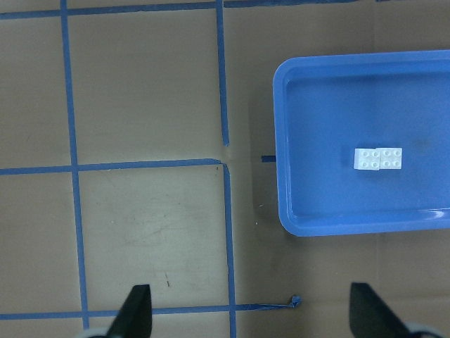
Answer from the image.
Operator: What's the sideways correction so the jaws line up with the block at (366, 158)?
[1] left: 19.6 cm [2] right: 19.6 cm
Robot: 2
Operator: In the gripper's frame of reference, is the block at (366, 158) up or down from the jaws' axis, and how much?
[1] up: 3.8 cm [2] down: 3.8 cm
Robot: 1
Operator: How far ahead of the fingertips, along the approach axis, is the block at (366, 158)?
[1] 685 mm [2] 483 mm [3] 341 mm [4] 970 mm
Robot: 3
